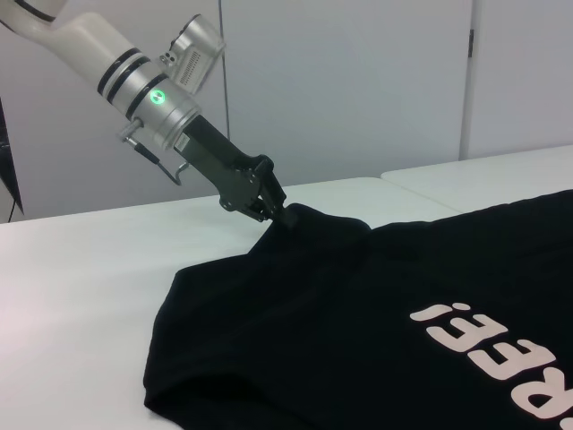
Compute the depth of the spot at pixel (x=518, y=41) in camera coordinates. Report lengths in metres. ~0.916 m
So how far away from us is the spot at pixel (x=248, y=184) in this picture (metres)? ~0.528 m
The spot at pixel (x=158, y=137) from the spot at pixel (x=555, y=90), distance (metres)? ~0.770 m
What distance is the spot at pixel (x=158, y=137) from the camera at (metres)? ~0.502 m
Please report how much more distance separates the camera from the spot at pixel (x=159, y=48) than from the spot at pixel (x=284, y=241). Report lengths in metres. ~0.198 m
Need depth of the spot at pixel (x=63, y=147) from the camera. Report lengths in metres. ~0.782 m
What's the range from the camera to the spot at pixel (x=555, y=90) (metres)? ~0.973 m
